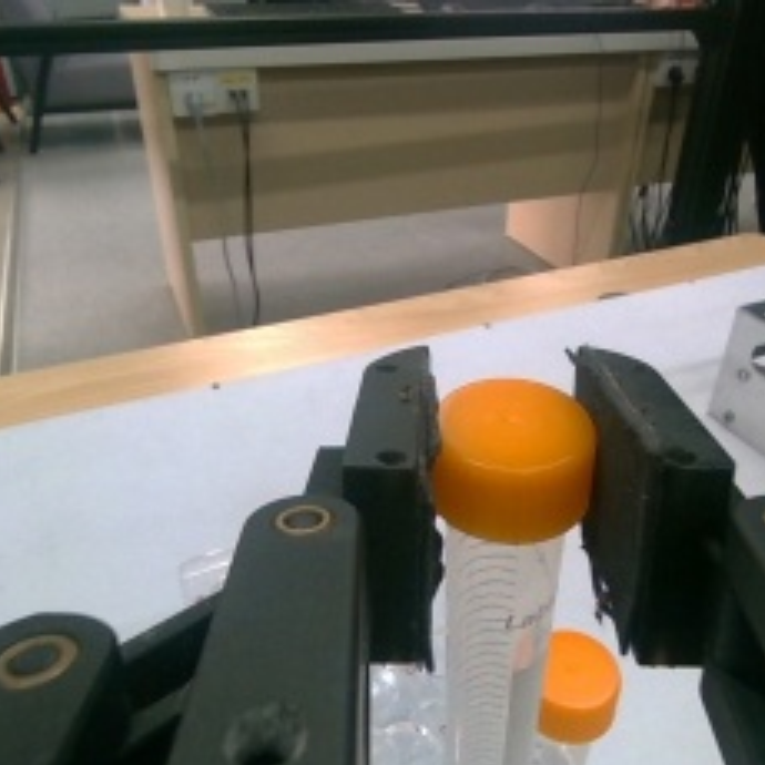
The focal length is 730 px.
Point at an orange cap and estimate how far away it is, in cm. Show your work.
Position in the image: (500, 507)
Endpoints: (442, 453), (591, 470)
Size in pixels = √((591 - 442)² + (470 - 453)²) = 150 px
True size ≈ 2.0 cm
Distance from the camera = focal length × true size / size in pixels = 730 × 2.0 / 150 = 9.7 cm
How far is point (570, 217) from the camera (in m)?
2.14
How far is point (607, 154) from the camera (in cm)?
183.7
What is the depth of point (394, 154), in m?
1.64
